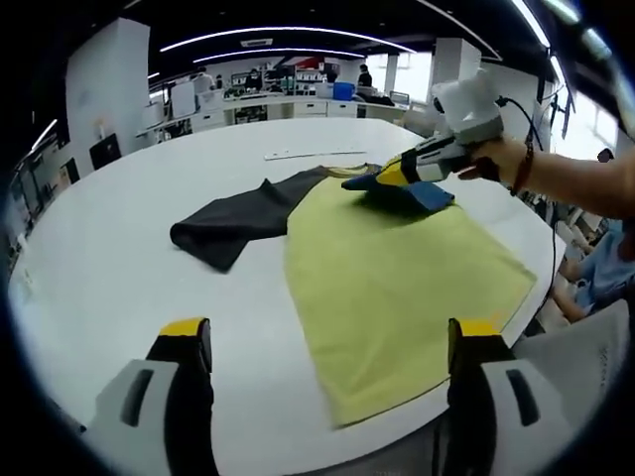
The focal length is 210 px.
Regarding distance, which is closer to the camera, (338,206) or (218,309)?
(218,309)

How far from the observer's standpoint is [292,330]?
0.586ft

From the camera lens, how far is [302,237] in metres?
0.273

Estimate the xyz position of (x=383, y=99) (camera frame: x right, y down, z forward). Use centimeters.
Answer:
(78.7, -185.8, 242.4)

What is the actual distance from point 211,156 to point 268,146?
0.178m

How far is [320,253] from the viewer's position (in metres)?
0.255

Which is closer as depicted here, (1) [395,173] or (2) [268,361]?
(2) [268,361]

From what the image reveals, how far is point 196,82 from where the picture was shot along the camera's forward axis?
8.837ft

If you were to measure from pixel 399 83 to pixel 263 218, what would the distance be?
6529 millimetres

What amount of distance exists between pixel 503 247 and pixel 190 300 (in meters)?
0.486

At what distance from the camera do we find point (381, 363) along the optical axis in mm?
156

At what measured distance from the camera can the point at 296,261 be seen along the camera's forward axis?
0.244m

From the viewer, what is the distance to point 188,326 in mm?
75

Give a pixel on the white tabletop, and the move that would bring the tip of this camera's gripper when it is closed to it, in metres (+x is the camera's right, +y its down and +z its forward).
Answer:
(149, 247), offset (-0.275, -0.027, 0.114)

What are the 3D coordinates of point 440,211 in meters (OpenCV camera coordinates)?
(0.211, -0.039, 0.350)

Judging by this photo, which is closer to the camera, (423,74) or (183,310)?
(183,310)

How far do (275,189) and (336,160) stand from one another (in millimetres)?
217

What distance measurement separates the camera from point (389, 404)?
0.411 ft
